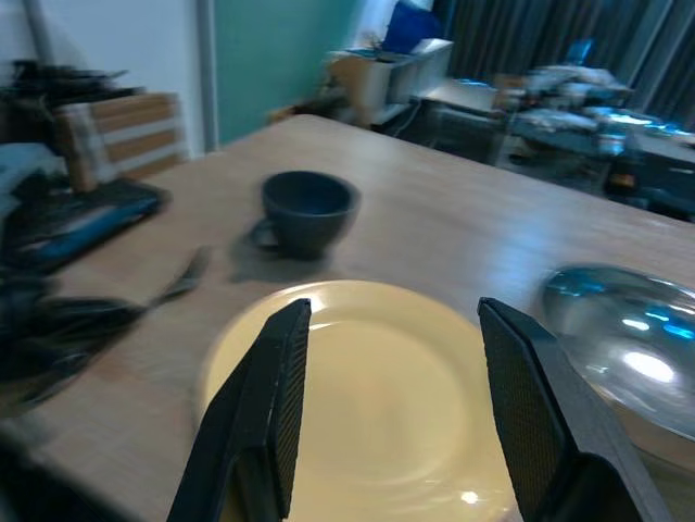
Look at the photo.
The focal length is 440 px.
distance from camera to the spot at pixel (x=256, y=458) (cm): 6.6
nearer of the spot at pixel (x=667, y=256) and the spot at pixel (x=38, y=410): spot at pixel (x=38, y=410)
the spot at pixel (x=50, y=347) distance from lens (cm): 29.4
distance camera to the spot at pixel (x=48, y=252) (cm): 36.6
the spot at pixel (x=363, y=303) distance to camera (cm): 35.1
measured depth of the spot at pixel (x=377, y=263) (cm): 43.1
